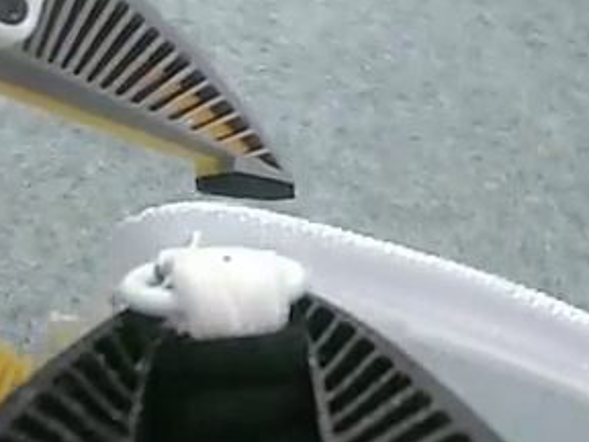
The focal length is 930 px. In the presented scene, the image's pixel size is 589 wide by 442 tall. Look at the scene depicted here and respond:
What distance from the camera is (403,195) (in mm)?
448

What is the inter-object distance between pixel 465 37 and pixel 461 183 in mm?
108

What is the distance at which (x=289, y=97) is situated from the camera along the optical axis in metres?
0.477

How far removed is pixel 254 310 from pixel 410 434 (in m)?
0.029

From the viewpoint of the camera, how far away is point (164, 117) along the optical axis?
0.164 metres

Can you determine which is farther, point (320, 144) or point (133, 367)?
point (320, 144)

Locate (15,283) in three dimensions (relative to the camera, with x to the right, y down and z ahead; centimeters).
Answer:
(-11.5, 2.5, 38.7)

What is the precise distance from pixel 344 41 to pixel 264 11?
0.160ft

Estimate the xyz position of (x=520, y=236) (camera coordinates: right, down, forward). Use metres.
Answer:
(0.107, 0.007, 0.444)

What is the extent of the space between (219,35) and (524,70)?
0.170m

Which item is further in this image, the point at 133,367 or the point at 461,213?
the point at 461,213

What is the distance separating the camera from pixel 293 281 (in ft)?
0.423

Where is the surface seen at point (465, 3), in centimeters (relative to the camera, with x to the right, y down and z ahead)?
(10.1, -12.8, 54.0)

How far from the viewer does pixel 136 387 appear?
4.27 inches

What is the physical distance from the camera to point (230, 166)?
172 millimetres

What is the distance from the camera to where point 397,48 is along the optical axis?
509 millimetres

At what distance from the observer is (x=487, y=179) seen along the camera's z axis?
462 mm

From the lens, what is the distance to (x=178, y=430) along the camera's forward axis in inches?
4.44

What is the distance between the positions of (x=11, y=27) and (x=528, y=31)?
0.438 metres

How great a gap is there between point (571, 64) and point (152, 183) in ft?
0.823
